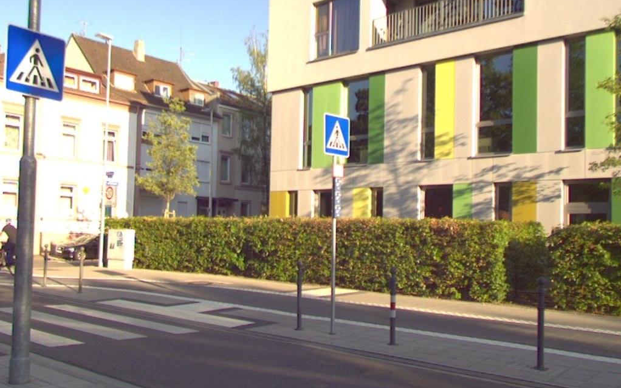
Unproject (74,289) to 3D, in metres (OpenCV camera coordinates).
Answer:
(-5.75, 2.27, 14.25)

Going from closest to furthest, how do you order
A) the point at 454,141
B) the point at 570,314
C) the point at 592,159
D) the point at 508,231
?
the point at 570,314 < the point at 508,231 < the point at 592,159 < the point at 454,141

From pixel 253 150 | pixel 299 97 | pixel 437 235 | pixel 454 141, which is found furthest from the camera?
pixel 253 150

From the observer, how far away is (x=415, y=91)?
19.6 metres

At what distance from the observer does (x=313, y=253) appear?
1675cm

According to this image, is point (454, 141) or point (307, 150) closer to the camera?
point (454, 141)

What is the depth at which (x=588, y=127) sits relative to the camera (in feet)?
53.9

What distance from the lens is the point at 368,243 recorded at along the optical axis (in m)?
15.4

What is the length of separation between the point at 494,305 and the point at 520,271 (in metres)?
1.39

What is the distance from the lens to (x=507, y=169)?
17658mm

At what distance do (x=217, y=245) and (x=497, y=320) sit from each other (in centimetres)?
993

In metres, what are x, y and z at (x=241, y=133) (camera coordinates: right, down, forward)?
(-5.92, -4.98, 51.47)

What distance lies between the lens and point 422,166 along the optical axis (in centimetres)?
1926

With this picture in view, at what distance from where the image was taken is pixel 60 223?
34.4m

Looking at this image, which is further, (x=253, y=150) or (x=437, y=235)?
(x=253, y=150)

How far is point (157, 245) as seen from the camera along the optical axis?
20.6 meters

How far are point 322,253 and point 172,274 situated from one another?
5779mm

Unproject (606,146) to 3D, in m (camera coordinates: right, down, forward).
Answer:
(7.45, -1.16, 16.19)

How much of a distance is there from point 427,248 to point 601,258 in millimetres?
3580

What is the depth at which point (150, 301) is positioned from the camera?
12.5 meters

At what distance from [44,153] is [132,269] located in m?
16.0

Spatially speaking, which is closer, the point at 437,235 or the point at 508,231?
the point at 508,231

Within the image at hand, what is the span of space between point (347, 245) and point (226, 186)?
114 ft
